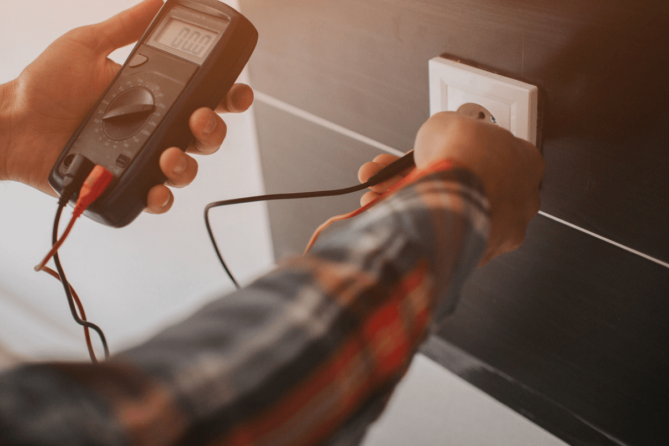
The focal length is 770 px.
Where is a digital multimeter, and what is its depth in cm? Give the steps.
Location: (156, 101)
Endpoints: (85, 212), (225, 5)
Size in pixels = sqrt((225 - 85)^2 + (212 - 5)^2) = 250 px
True size ≈ 15.9 cm
Distance from the camera = focal length * true size / size in pixels = 770 * 15.9 / 250 = 49.0 cm
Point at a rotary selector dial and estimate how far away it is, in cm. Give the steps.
Location: (128, 113)
Endpoints: (107, 135), (148, 89)
Size in pixels = sqrt((148 - 107)^2 + (135 - 89)^2) = 62 px
True size ≈ 4.0 cm
Distance from the camera = focal length * true size / size in pixels = 770 * 4.0 / 62 = 49.7 cm
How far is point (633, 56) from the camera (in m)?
0.369
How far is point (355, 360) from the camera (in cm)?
30.8
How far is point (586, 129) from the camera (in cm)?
40.4
